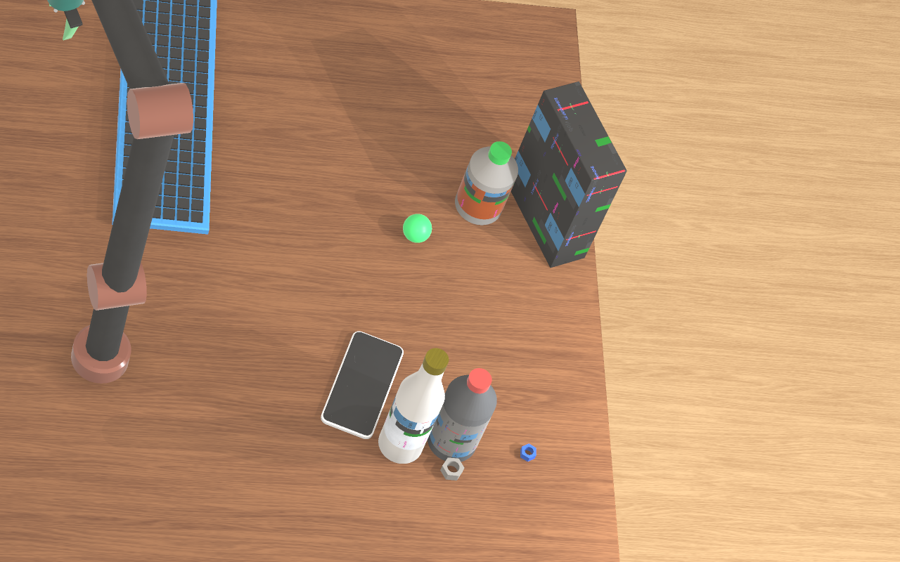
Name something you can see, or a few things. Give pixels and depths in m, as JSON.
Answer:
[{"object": "box", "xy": [566, 174], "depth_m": 3.853}, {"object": "phone", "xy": [362, 385], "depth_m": 3.809}]

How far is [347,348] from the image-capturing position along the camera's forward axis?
383.5 cm

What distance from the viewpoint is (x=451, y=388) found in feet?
12.130

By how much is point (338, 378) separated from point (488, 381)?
0.243 meters

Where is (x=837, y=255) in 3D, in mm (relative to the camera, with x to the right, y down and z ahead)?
(703, -47, 5217)

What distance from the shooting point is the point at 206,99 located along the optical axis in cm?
397.9

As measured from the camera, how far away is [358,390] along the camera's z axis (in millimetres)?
3803

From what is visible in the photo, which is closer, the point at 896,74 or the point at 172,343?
the point at 172,343

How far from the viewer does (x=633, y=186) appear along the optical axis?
5.199m

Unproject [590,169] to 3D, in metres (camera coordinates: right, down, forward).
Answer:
(0.186, -0.147, 3.798)

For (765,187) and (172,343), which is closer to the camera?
(172,343)

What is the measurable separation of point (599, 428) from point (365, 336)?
33.7cm

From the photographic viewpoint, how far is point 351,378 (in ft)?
12.502

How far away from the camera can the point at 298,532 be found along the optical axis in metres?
3.686

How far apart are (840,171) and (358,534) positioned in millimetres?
1896

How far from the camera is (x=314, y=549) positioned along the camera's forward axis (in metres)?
3.679

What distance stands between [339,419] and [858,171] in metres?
1.836

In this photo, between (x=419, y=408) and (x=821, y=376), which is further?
(x=821, y=376)
